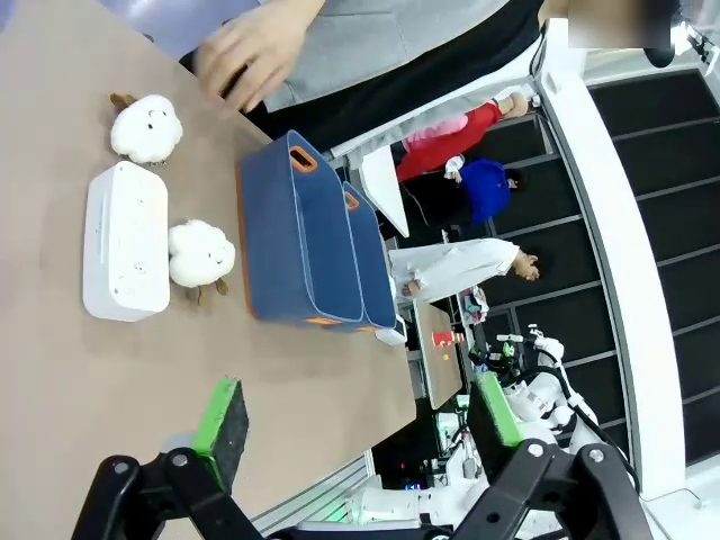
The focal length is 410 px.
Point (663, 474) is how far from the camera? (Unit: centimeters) Around 332.4 centimeters.
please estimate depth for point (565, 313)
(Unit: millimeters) Around 4405 millimeters.
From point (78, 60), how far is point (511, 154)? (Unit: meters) Around 5.372 meters.
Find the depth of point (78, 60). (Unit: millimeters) Around 312 millimeters.
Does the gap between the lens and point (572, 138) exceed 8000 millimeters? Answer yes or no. No.
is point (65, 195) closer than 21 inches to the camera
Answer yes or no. Yes.
